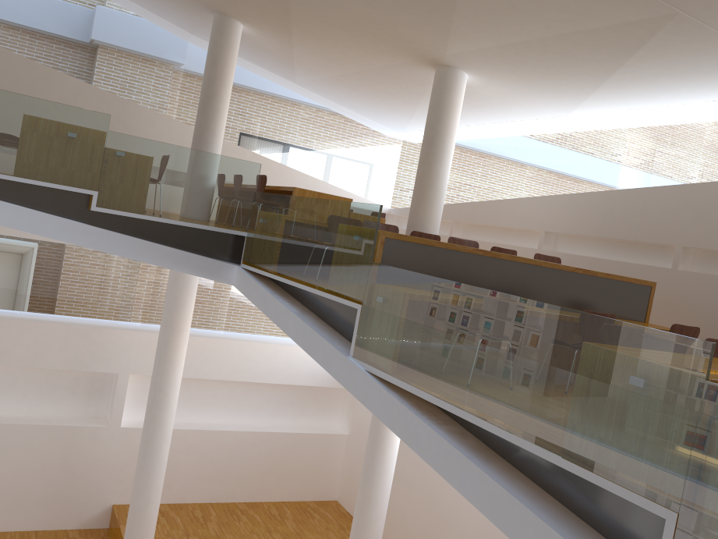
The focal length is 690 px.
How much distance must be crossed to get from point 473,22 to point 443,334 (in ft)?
12.9

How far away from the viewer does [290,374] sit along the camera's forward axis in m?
12.9

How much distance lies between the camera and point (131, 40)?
11.2m

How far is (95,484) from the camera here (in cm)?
1160

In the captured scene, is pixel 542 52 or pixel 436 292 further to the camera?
pixel 542 52

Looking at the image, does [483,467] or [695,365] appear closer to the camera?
[695,365]

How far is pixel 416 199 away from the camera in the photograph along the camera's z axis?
352 inches

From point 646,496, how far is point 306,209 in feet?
13.3

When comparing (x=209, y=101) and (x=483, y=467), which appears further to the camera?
(x=209, y=101)

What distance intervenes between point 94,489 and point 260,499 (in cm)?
299

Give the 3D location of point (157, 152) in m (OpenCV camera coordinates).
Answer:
(-2.06, -1.20, 7.06)

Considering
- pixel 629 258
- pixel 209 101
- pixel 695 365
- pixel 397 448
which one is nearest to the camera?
pixel 695 365

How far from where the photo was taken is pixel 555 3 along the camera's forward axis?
6.07 metres

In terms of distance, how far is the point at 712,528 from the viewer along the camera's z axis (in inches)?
115

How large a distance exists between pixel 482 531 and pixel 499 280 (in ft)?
17.2

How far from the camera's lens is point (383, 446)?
903cm

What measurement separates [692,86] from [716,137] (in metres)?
0.69

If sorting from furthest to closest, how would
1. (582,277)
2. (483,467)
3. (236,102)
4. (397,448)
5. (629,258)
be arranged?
(236,102)
(397,448)
(629,258)
(582,277)
(483,467)

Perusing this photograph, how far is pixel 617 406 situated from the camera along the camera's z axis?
3.38 metres

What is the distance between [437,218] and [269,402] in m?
6.03

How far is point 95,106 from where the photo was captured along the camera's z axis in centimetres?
1086

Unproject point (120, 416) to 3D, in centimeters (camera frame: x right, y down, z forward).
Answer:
(-400, 247, 1163)

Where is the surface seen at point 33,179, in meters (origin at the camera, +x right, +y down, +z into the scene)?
(-3.10, -0.85, 6.59)
